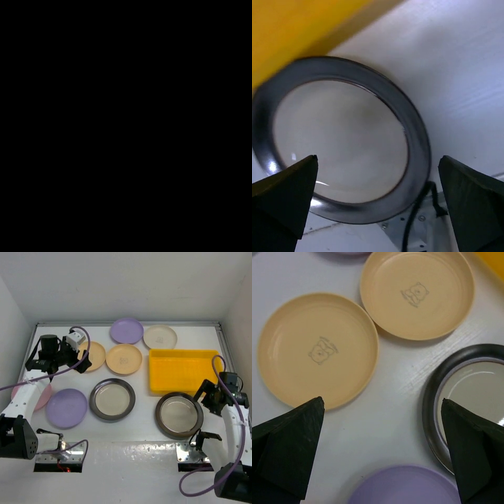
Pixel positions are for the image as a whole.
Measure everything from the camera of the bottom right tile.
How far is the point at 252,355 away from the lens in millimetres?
373

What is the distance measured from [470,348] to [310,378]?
0.270m

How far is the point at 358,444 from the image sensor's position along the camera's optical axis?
0.336 m

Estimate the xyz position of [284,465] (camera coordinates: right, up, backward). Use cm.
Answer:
(-4.2, -3.9, -9.5)

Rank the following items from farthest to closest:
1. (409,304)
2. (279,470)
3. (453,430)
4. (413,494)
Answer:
(409,304) > (413,494) > (453,430) > (279,470)

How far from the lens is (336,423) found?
1.130 feet

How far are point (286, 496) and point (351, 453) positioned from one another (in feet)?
0.809

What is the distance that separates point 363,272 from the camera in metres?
0.359

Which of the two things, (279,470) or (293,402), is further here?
(293,402)

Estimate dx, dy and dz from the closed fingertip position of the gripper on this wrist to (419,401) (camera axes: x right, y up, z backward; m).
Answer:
(0.066, -0.021, -0.191)

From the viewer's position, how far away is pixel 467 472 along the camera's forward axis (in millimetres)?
95

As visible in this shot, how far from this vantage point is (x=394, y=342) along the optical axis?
36.0 centimetres

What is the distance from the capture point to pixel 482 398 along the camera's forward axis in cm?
33.2

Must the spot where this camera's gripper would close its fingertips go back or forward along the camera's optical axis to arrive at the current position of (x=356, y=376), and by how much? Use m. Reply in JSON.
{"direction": "forward", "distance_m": 0.201}

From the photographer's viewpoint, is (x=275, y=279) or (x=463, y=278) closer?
(x=463, y=278)

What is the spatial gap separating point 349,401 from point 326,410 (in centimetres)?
4.1

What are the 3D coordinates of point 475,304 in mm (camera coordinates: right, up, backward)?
(179, 134, -361)

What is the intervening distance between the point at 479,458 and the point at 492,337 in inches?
12.99

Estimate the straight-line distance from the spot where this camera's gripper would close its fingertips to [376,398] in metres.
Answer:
0.198

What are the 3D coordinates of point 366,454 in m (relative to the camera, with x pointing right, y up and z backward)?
(-0.018, -0.123, -0.333)

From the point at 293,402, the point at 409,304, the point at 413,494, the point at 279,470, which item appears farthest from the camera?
the point at 409,304

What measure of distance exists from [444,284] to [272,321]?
30.9 centimetres

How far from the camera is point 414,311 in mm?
363

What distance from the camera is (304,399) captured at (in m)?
0.348

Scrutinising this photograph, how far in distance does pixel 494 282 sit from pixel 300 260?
369mm

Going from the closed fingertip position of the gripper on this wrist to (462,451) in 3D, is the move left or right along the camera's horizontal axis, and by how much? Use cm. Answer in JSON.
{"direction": "right", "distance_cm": 3.9}

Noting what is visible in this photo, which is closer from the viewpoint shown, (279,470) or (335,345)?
(279,470)
